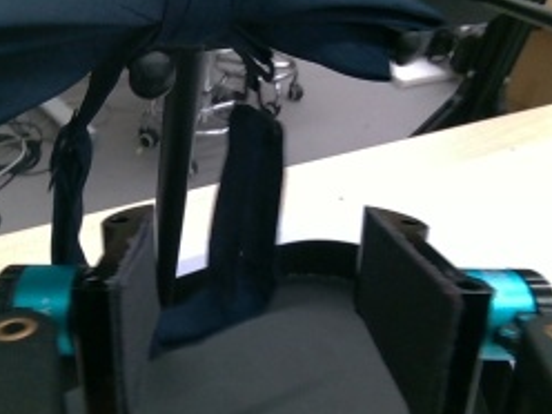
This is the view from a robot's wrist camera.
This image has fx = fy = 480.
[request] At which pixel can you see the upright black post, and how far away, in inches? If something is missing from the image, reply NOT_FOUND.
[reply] <179, 168>, 7 in
